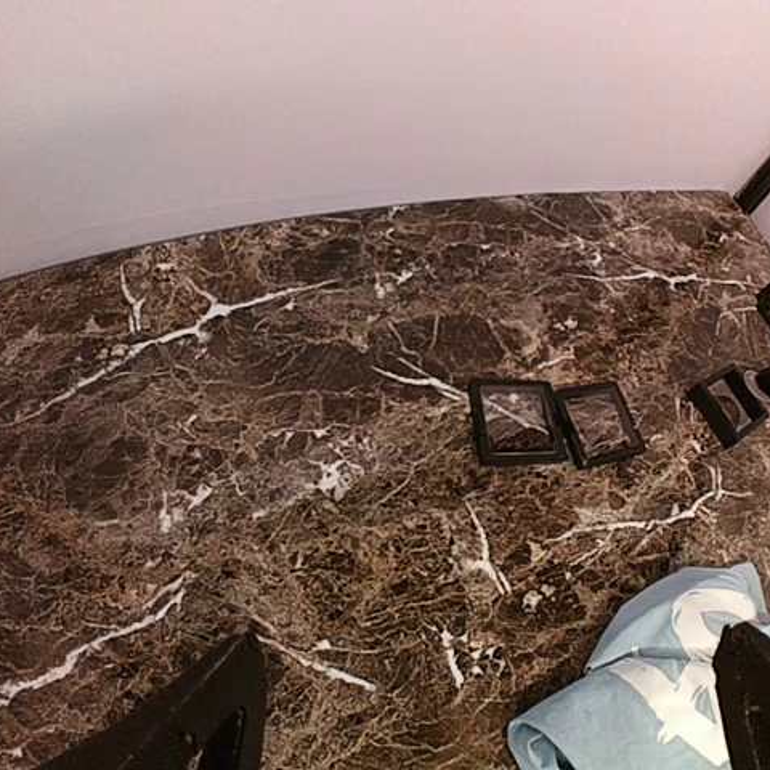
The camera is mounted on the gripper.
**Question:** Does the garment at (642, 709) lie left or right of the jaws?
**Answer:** I'd say right.

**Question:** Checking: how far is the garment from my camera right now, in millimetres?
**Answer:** The garment sits about 296 millimeters away.

